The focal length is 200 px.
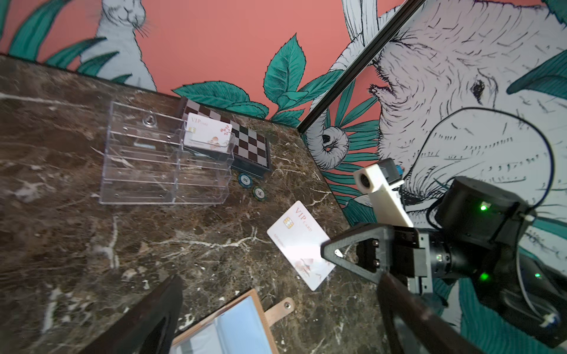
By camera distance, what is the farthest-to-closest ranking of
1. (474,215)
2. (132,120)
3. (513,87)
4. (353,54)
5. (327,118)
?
1. (327,118)
2. (353,54)
3. (513,87)
4. (132,120)
5. (474,215)

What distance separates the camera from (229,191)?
0.451 metres

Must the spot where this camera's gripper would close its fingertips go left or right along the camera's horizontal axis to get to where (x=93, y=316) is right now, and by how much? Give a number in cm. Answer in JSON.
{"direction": "left", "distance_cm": 21.3}

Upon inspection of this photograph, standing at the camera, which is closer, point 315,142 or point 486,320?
point 486,320

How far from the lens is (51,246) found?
24.1 centimetres

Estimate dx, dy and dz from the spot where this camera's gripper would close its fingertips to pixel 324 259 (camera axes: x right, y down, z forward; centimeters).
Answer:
(5.7, 4.7, 14.2)

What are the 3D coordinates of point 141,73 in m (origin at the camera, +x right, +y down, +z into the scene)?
(-0.319, -0.215, 0.467)

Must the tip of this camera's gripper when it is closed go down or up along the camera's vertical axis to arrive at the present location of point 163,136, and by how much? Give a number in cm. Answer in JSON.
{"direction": "up", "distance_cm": 10.5}

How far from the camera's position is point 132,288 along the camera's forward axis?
26.4 cm

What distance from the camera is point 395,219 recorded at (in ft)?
0.833

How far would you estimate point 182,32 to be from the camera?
0.441 meters

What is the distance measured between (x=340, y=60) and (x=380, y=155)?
0.347 m

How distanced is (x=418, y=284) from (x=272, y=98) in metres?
0.637

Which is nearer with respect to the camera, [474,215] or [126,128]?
[474,215]

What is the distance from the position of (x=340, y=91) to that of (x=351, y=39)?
0.176m

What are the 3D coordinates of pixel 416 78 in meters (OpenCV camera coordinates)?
(0.434, -0.271, 0.620)

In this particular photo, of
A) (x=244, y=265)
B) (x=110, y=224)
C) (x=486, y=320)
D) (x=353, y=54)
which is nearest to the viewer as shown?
(x=110, y=224)

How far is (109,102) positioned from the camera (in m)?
0.392

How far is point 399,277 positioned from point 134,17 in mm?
593

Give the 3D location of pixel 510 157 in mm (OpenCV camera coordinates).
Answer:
(565, -29, 482)

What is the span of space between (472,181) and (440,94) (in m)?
0.454

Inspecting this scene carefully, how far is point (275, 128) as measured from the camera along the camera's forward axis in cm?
74.3

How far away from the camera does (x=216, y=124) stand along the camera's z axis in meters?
0.384

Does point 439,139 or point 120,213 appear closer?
point 120,213

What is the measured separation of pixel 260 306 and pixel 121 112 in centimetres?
36.7

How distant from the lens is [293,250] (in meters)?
0.234

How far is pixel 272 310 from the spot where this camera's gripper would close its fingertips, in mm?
320
